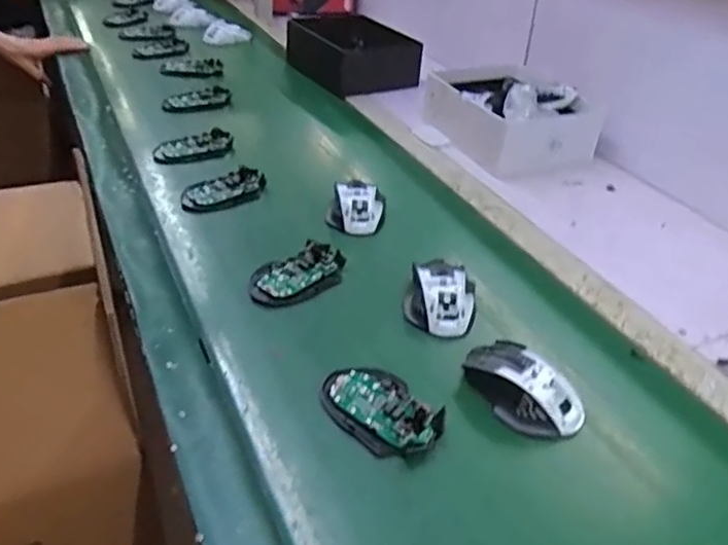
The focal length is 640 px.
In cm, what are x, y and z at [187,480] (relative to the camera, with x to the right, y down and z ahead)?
(-13.5, 16.0, 49.4)

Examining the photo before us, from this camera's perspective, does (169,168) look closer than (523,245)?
No

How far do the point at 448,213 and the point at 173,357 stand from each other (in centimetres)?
41.0

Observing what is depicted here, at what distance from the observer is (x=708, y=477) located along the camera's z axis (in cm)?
53.5

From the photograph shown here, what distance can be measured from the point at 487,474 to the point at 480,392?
0.071 meters

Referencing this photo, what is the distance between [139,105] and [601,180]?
30.15 inches

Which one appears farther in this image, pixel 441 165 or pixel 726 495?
pixel 441 165

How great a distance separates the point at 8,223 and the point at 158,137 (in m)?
0.265

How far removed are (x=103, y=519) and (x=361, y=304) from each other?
37.3 cm

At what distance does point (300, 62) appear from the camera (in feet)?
4.177

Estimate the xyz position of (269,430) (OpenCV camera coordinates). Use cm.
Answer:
(-8.0, 13.4, 54.2)

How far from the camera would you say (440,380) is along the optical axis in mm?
616

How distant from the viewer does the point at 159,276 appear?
0.706 metres

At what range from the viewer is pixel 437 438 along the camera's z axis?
0.529 m

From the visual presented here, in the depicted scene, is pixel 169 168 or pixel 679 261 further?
pixel 169 168

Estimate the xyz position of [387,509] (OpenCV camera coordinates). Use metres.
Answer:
(0.019, 0.193, 0.518)

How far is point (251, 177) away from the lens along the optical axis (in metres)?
0.875

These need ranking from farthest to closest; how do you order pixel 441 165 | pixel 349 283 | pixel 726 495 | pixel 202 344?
pixel 441 165 > pixel 349 283 > pixel 202 344 > pixel 726 495

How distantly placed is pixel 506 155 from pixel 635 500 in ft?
1.791

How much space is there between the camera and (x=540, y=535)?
1.784ft

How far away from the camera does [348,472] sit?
508mm

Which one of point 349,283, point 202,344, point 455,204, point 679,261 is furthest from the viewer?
point 455,204

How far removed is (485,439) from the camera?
21.29 inches
